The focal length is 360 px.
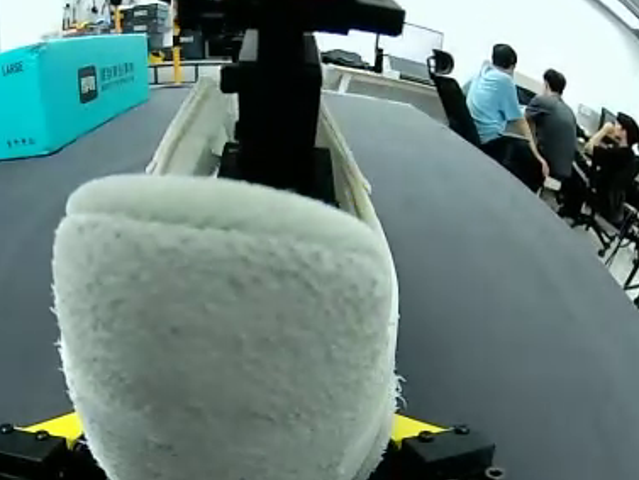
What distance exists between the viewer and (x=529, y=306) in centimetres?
23.1

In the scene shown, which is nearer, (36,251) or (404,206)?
(36,251)

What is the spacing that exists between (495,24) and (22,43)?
14.584 feet

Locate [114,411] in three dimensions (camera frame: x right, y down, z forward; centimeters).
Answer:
(-3.4, 3.0, 4.9)

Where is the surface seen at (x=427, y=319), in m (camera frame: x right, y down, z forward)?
(0.065, 0.045, 0.201)

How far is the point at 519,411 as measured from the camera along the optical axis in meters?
0.15

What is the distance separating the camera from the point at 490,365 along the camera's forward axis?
177mm

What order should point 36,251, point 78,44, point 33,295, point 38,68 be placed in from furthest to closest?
point 78,44 > point 38,68 > point 36,251 > point 33,295

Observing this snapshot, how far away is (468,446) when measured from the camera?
0.230ft

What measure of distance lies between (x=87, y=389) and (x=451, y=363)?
6.78 inches

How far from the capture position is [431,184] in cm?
40.5

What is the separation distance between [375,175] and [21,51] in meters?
0.45

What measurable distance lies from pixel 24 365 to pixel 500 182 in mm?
571

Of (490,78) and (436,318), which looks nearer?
(436,318)

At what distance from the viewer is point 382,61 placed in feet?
8.73

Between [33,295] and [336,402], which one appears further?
[33,295]

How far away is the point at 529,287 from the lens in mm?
253

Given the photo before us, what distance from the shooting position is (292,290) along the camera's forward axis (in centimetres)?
5.0

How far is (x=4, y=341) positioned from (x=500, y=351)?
10.92 inches

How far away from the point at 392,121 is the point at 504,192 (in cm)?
33.3

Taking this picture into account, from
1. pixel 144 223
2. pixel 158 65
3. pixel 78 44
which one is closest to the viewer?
pixel 144 223

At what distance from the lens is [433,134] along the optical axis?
66.4 cm

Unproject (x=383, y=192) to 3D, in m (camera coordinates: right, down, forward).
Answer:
(0.065, -0.047, 0.353)
